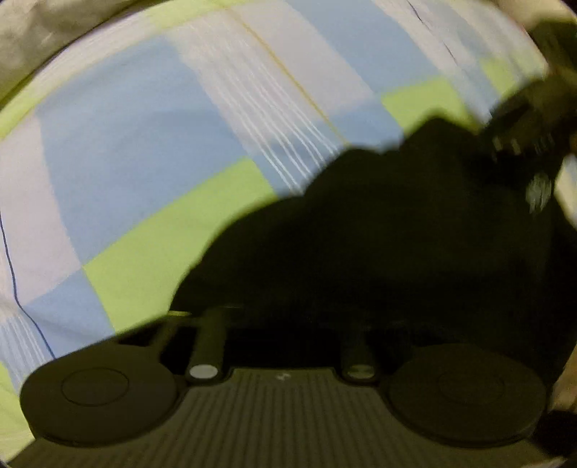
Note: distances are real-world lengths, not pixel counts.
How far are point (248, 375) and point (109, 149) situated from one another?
7.46 inches

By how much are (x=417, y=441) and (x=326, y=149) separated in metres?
0.19

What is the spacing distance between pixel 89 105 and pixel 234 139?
141 millimetres

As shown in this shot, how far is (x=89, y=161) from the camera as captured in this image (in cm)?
15.6

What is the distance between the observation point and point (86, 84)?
0.16 metres

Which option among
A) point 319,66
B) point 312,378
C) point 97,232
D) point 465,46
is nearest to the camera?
point 312,378

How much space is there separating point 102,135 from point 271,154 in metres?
0.14

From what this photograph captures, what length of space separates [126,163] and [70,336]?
0.13 m

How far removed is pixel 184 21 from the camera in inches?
7.43

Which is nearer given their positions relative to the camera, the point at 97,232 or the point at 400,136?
the point at 97,232

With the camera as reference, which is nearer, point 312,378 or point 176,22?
point 312,378

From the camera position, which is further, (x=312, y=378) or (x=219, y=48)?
(x=219, y=48)

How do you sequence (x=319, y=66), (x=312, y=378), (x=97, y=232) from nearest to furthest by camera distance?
(x=312, y=378)
(x=97, y=232)
(x=319, y=66)

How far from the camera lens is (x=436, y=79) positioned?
0.24m

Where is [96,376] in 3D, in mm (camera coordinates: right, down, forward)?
(-49, 35, 49)

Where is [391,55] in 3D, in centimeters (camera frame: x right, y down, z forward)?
(11.6, -20.9, 23.5)

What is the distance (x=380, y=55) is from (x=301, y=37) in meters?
0.09

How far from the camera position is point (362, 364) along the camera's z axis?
6.5 cm

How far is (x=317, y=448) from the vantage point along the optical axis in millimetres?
38

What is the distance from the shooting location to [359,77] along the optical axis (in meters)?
0.22

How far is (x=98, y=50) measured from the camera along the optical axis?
0.543ft

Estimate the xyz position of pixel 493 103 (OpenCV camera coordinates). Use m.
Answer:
(0.300, -0.202, 0.269)

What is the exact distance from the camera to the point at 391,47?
0.24 m
